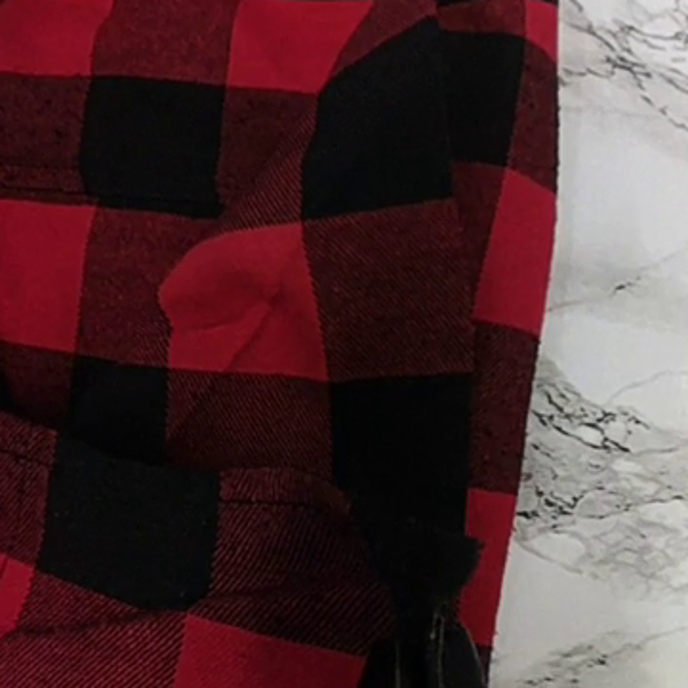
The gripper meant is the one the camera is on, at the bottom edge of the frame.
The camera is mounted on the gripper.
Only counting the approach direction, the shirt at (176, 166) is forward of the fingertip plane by 0.102 metres.
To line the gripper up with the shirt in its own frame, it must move 0.056 metres up.
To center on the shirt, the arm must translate left.
